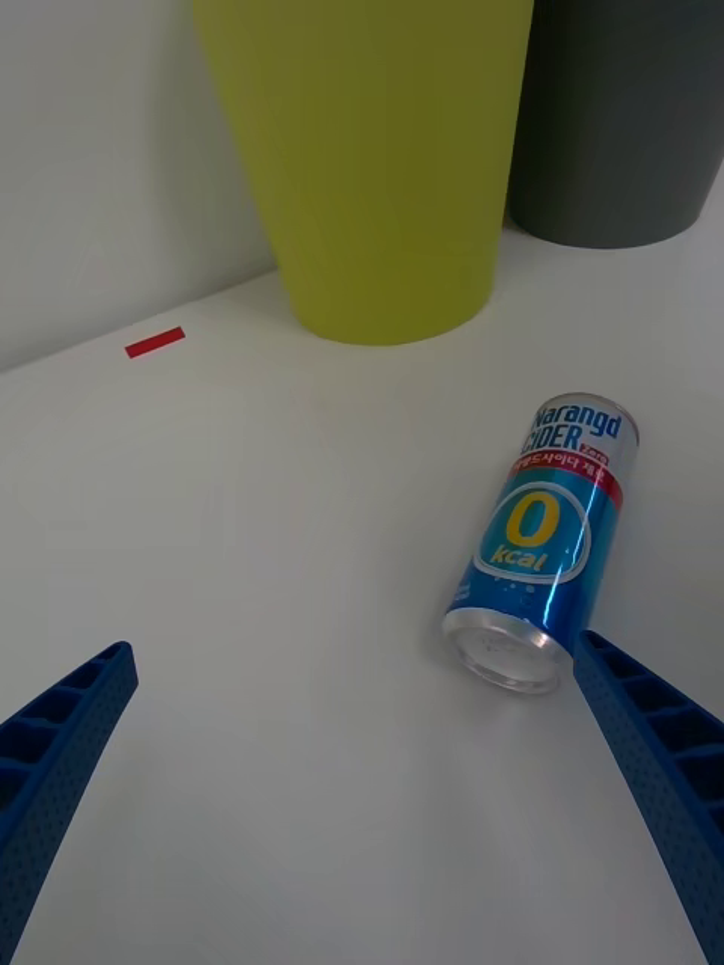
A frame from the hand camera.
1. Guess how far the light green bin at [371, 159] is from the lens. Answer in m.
0.319 metres
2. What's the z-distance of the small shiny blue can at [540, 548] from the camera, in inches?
9.0 inches
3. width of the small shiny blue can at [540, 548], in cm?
4.8 centimetres
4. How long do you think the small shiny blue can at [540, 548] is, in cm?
14.1 centimetres
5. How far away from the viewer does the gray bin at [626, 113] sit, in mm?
401 millimetres
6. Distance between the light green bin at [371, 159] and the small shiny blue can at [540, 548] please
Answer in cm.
23.0 centimetres
